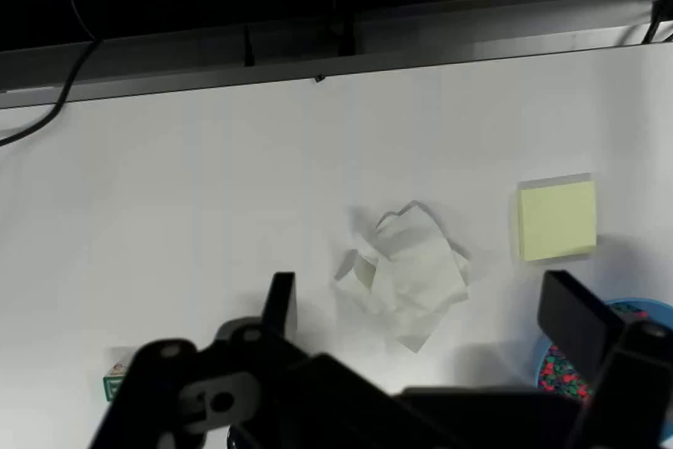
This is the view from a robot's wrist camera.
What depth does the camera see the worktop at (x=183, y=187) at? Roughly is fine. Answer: About 50 cm
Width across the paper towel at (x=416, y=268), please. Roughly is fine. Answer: About 12 cm
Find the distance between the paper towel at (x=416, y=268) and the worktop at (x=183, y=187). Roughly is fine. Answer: About 27 cm
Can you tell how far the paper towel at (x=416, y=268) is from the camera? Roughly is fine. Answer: About 51 cm
